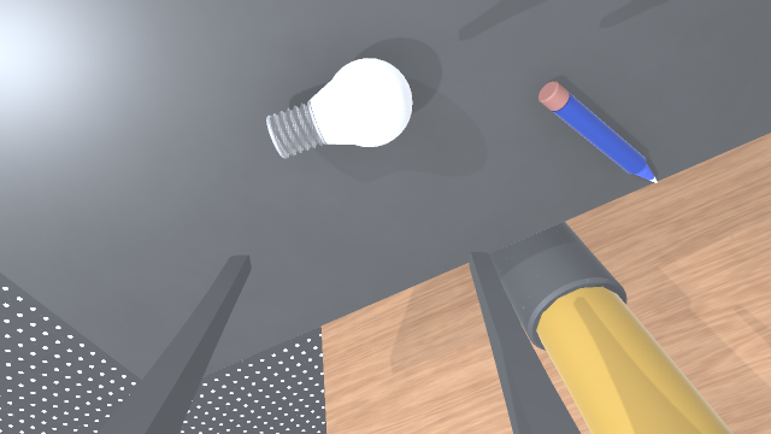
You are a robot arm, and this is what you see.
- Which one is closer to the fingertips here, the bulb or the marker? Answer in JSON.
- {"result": "bulb"}
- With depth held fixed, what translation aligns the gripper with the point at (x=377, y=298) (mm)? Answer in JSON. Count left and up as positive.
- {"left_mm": 0, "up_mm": -151}
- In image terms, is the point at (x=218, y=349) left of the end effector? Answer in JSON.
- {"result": true}
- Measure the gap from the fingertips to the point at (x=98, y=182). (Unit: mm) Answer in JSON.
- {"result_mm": 218}
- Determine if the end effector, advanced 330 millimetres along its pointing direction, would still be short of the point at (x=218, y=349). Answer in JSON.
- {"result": false}
